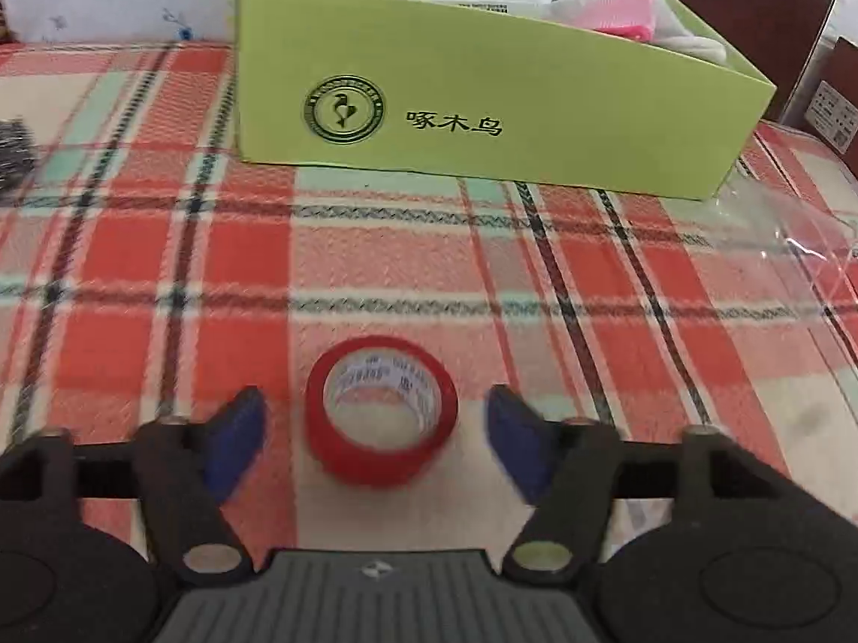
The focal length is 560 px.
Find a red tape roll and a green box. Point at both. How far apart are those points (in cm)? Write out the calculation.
Red tape roll: pixel (381, 403), depth ≈ 18.3 cm
Green box: pixel (343, 78), depth ≈ 22.4 cm
Offset in the image plane ≈ 12.5 cm
Depth offset = 22.4 - 18.3 = 4.1 cm
Total distance = sqrt(offset in the image plane^2 + depth offset^2) = sqrt(12.5^2 + 4.1^2) = 13.2 cm
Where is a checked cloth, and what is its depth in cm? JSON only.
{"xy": [151, 275], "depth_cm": 20.2}
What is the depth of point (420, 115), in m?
0.24
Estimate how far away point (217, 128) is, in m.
0.27
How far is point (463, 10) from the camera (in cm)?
20.5
